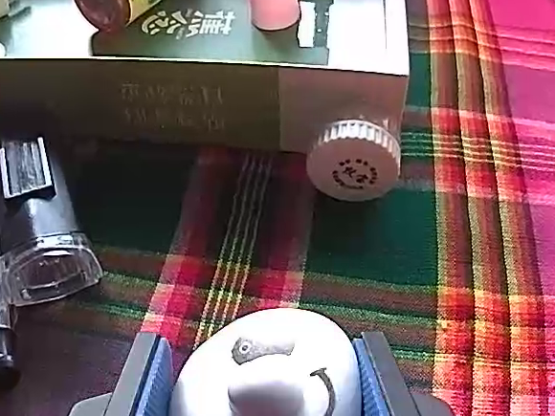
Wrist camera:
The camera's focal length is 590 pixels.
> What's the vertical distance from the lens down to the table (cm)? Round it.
~14 centimeters
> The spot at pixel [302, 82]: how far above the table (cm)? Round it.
~3 centimeters
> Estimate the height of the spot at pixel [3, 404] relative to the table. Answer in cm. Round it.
~0 centimeters
